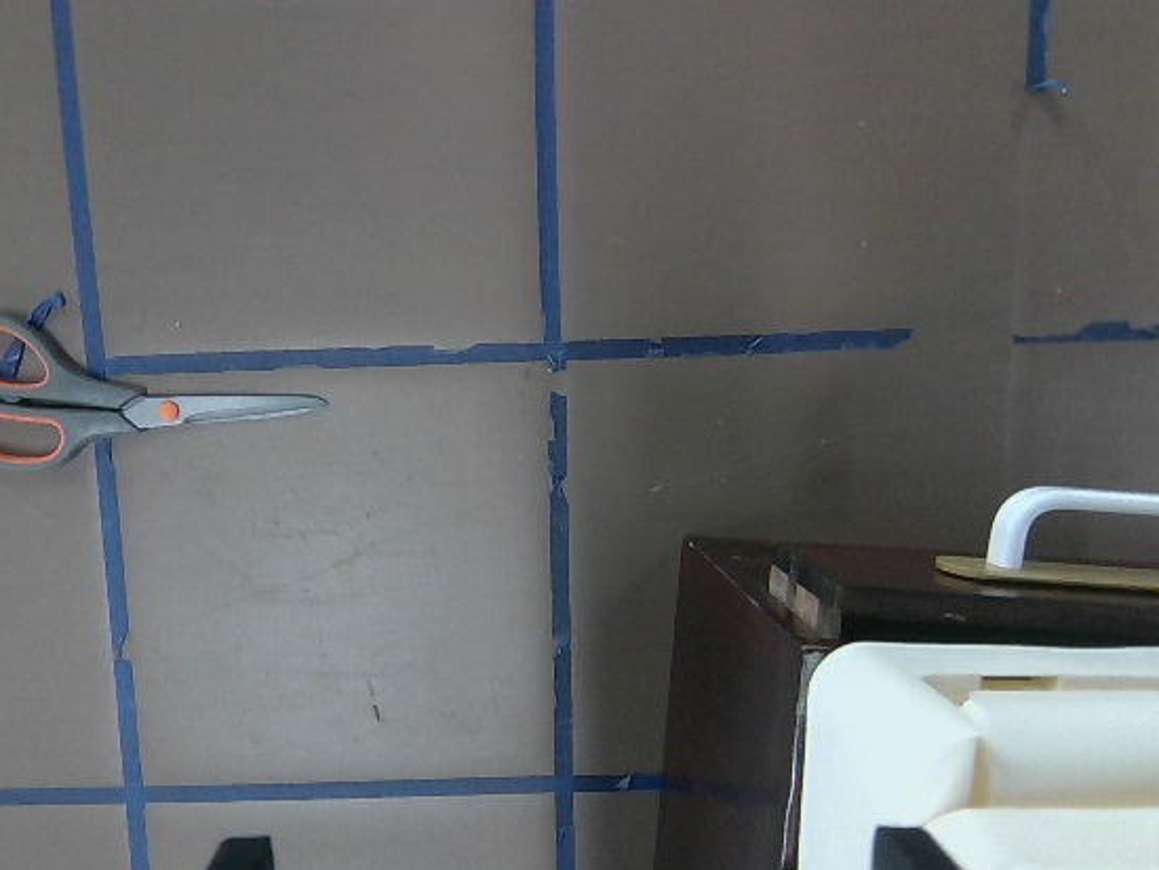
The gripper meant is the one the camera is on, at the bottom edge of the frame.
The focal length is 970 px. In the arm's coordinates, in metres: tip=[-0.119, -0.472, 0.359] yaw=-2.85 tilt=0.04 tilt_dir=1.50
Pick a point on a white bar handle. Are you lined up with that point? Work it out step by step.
White bar handle: at (1016, 517)
Where the gripper would land: (524, 516)
Error right in the picture ~ 0.176 m
Error up in the picture ~ 0.023 m
Picture right, in the arm's axes = (cos(yaw), sin(yaw)) = (cos(-2.85), sin(-2.85)) = (-0.958, -0.287)
Picture up, in the arm's axes = (-sin(yaw), cos(yaw)) = (0.287, -0.958)
Move = error right * picture right + error up * picture up = 0.176 * (-0.958, -0.287) + 0.023 * (0.287, -0.958) = (-0.162, -0.073) m
Goal = tip + move = (-0.119, -0.472) + (-0.162, -0.073) = (-0.281, -0.545) m
Length of the move = sqrt((-0.162)**2 + (-0.073)**2) = 0.178 m
Lined up (within 0.02 m)? 0.178 >= 0.02, so no
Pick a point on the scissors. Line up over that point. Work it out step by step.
Scissors: at (51, 411)
Where the gripper would land: (524, 516)
Error right in the picture ~ -0.248 m
Error up in the picture ~ 0.059 m
Picture right, in the arm's axes = (cos(yaw), sin(yaw)) = (cos(-2.85), sin(-2.85)) = (-0.958, -0.287)
Picture up, in the arm's axes = (-sin(yaw), cos(yaw)) = (0.287, -0.958)
Move = error right * picture right + error up * picture up = -0.248 * (-0.958, -0.287) + 0.059 * (0.287, -0.958) = (0.255, 0.015) m
Goal = tip + move = (-0.119, -0.472) + (0.255, 0.015) = (0.136, -0.457) m
Length of the move = sqrt(0.255**2 + 0.015**2) = 0.255 m
Lined up before the move (within 0.02 m)? 0.255 >= 0.02, so no
